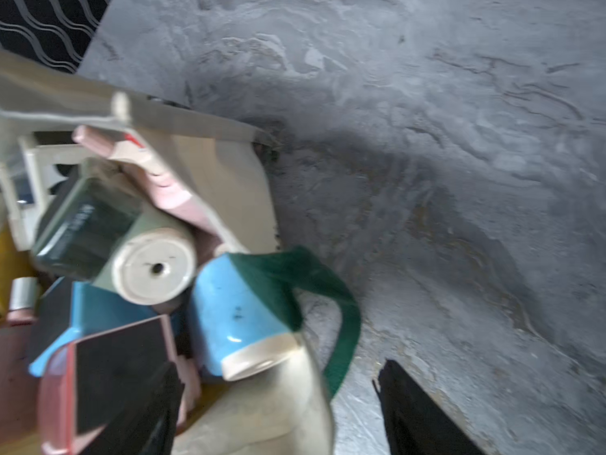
<question>Estimate how far the light-blue sharpener located at column 237, row 322 lies from the pink sharpener located at column 115, row 364 in the physical scene. No need to be exact. Tell me briefly.</question>
<answer>roughly 3 inches</answer>
<question>What distance is the pink sharpener located at column 115, row 364 from the camera at? No need to be exact. Tell me briefly.</question>
<answer>Estimated at 6 inches.</answer>
<question>What's the range from the camera to the light-blue sharpener located at column 237, row 322? No need to be exact. Tell me briefly.</question>
<answer>7 inches.</answer>
